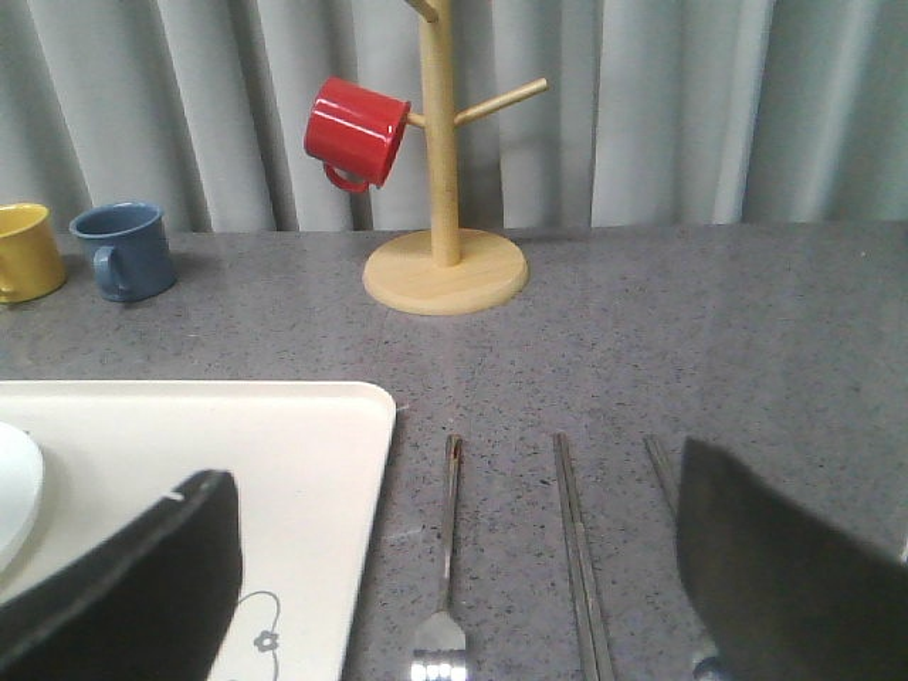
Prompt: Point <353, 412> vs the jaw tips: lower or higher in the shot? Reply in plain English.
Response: In the shot, point <353, 412> appears higher than the jaw tips.

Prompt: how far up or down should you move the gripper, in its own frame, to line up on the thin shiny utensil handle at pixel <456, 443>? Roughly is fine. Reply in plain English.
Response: The up/down offset of the thin shiny utensil handle at pixel <456, 443> from the tool axis, in the end effector's frame, is 6 in down.

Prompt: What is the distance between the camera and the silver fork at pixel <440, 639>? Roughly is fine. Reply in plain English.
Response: Roughly 13 in from the viewpoint.

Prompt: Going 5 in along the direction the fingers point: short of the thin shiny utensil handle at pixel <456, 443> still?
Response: Yes

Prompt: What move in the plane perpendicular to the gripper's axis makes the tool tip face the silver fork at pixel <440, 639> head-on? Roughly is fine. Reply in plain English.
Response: 0 in to the left and 7 in down should do it.

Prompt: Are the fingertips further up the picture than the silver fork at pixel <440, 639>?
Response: Yes.

